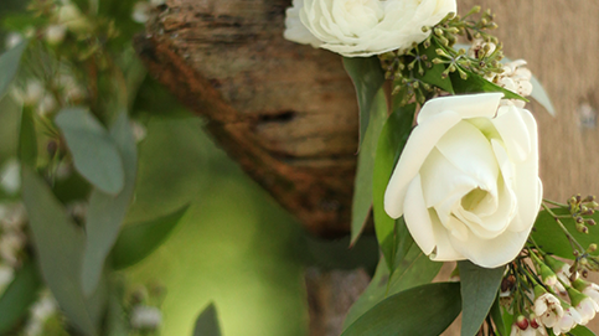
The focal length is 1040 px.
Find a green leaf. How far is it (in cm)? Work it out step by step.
Location: (108, 207)
Endpoints: (86, 294), (127, 114)
Size in the image = sqrt((127 - 86)^2 + (294 - 114)^2) = 185 px
True size ≈ 7.3 cm
Distance = focal length * true size / size in the image = 1040 * 7.3 / 185 = 41.0 cm
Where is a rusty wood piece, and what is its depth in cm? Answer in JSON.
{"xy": [262, 97], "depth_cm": 39.3}
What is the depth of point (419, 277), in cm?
32.8
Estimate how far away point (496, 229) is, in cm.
29.7
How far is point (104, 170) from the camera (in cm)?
40.1
